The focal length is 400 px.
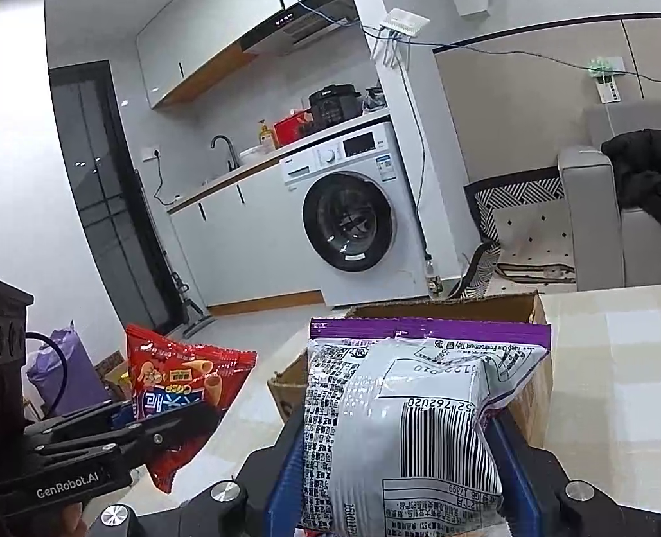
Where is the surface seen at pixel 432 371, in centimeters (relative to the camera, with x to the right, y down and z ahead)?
(2.5, 2.5, 9.2)

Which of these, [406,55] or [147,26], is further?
[147,26]

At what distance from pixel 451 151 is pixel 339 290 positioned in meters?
1.059

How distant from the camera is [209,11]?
7.492 ft

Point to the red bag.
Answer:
(177,381)

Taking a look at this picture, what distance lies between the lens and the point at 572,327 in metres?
0.414

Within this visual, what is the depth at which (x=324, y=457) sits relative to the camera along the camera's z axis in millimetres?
88

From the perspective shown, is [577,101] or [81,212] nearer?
[577,101]

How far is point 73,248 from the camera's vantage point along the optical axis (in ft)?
5.637

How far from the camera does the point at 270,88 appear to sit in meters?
2.636

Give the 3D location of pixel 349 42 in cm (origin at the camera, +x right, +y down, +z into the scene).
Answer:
(5.7, -146.4, 223.2)

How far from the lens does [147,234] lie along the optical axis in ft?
9.339

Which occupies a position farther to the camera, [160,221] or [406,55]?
[160,221]

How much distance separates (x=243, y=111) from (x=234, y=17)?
78.6 centimetres

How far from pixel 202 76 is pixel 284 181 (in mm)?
1273

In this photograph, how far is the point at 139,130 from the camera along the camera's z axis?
9.050 feet

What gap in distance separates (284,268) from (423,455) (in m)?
2.451

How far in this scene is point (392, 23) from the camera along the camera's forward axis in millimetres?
1587
